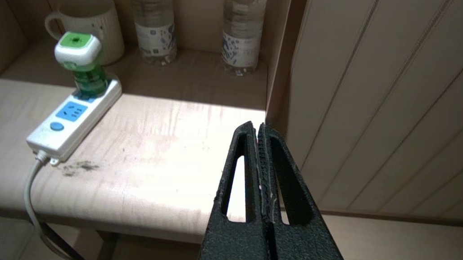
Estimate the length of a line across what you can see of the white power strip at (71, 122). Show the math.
Physical size ≈ 16.7 cm
Endpoints: (44, 151), (115, 79)
Size in the image = sqrt((115 - 44)^2 + (151 - 79)^2) = 101 px
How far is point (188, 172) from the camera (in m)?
0.429
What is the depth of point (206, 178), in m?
0.419
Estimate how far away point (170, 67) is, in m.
0.586
